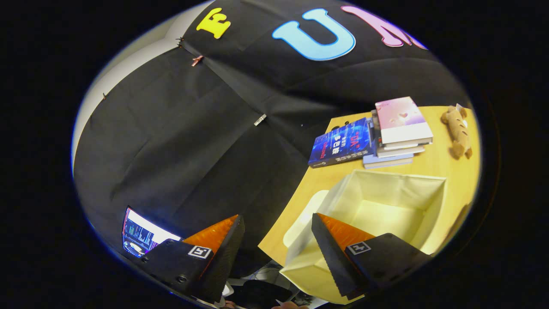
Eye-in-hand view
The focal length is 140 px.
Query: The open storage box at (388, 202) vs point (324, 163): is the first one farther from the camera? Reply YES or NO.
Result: NO
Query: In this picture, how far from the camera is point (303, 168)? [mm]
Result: about 1103 mm
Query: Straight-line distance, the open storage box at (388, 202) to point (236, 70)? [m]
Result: about 1.050 m
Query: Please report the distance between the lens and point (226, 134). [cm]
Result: about 79.0 cm
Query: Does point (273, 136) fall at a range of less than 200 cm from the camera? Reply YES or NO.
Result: YES
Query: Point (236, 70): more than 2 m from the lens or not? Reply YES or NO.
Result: NO
